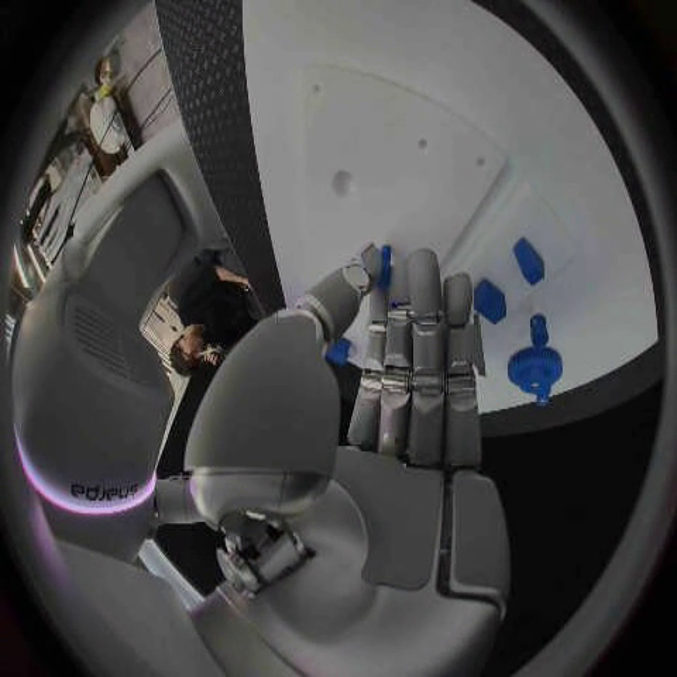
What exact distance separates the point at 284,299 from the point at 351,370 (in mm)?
197

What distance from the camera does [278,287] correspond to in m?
0.270

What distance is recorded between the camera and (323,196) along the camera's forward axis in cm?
12.7

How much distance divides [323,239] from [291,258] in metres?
0.060

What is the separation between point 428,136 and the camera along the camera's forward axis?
0.069 meters

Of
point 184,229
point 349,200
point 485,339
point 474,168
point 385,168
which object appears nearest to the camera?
point 474,168

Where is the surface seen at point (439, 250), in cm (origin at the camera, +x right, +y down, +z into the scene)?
(6.7, -4.8, 11.5)

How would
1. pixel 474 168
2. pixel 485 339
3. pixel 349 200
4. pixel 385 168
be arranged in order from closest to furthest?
pixel 474 168, pixel 385 168, pixel 349 200, pixel 485 339

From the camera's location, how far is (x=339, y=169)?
0.346ft

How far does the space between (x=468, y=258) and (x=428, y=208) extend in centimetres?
4.2

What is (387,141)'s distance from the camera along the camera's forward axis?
8.1 centimetres

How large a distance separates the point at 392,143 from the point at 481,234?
0.233 feet

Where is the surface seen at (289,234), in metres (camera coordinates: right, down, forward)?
(-0.051, -0.082, 0.175)

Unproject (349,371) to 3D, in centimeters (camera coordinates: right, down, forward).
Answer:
(1.8, 6.0, 42.2)

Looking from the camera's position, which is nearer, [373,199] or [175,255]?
[373,199]

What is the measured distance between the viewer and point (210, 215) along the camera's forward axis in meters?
0.268

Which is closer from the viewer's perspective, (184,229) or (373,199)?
(373,199)

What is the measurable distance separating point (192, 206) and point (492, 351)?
459 mm

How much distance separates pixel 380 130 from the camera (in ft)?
0.255

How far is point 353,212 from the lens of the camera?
0.126 metres

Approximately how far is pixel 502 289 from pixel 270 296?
31.6 centimetres

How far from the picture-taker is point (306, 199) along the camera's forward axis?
0.442 ft
